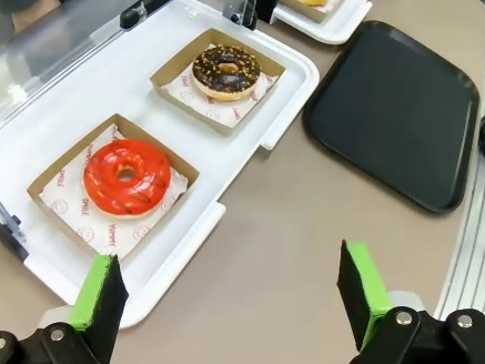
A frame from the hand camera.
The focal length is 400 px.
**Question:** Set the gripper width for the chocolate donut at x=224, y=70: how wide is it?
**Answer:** Approximately 9 cm

